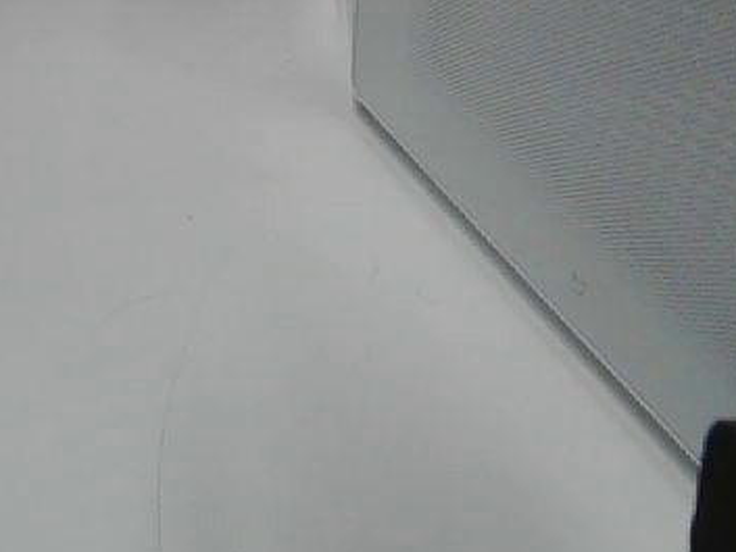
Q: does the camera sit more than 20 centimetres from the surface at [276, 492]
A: yep
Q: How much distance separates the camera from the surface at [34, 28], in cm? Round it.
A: Looks like 59 centimetres.
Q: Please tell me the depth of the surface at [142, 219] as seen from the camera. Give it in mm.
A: Depth: 489 millimetres.
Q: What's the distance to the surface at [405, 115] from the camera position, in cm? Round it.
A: The depth is 51 centimetres.
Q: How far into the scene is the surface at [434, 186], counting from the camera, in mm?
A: 512 millimetres.
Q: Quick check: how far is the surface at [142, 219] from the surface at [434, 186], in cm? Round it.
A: It's about 14 centimetres.
